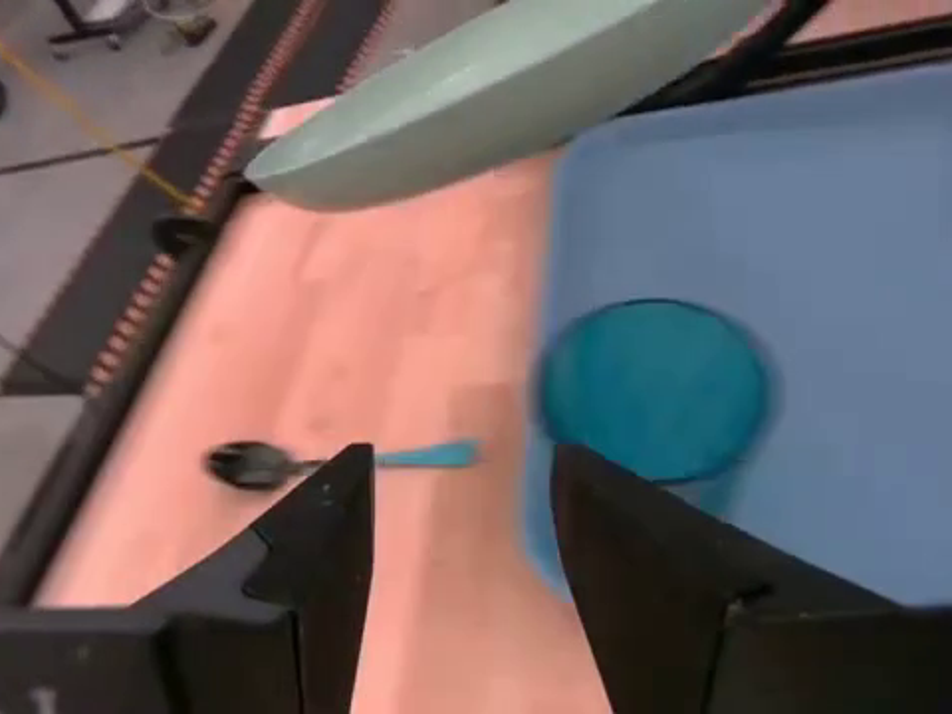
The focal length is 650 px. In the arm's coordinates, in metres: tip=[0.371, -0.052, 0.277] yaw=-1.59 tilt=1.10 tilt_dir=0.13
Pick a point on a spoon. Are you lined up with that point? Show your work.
Spoon: at (250, 465)
Spot straight below the gripper: below the picture
Error right in the picture ≈ -0.207 m
Error up in the picture ≈ 0.203 m
Picture right, in the arm's axes = (cos(yaw), sin(yaw)) = (cos(-1.59), sin(-1.59)) = (-0.019, -1.000)
Picture up, in the arm's axes = (-sin(yaw), cos(yaw)) = (1.000, -0.019)
Move = error right * picture right + error up * picture up = -0.207 * (-0.019, -1.000) + 0.203 * (1.000, -0.019) = (0.207, 0.203) m
New position = tip + move = (0.371, -0.052) + (0.207, 0.203) = (0.578, 0.151) m
Length of the move = sqrt(0.207^2 + 0.203^2) = 0.290 m
Lined up (within 0.02 m)? 0.290 >= 0.02, so no
